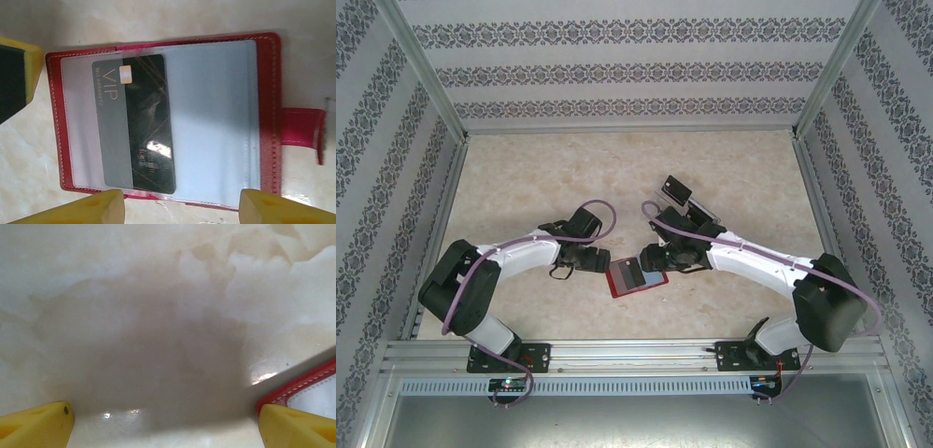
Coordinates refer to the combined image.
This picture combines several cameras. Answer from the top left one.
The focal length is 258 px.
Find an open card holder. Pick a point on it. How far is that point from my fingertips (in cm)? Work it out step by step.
Where the fingertips would meet: at (181, 201), depth ≈ 9.3 cm
Open card holder: at (214, 122), depth ≈ 15.7 cm
Forward = object depth - fingertip depth = 15.7 - 9.3 = 6.4 cm
Right of the fingertips ≈ 2.0 cm
Down from the fingertips ≈ -2.5 cm
Total distance = √(forward² + right² + down²) = √(6.4² + 2.0² + (-2.5)²) = 7.2 cm
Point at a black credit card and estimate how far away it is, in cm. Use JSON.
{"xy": [134, 122], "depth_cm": 17.2}
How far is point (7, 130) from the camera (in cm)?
21.9
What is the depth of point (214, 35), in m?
0.150
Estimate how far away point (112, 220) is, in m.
0.080
